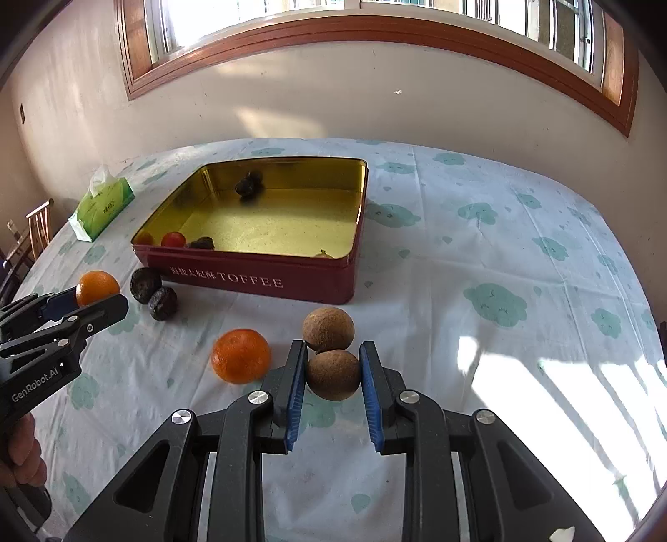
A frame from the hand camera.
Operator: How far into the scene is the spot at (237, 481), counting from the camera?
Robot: Approx. 4.1 centimeters.
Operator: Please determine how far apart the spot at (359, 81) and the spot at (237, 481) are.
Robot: Approx. 64.0 centimeters.
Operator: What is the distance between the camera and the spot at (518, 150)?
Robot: Approx. 43.7 centimeters.
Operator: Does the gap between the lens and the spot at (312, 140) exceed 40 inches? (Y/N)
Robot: N.
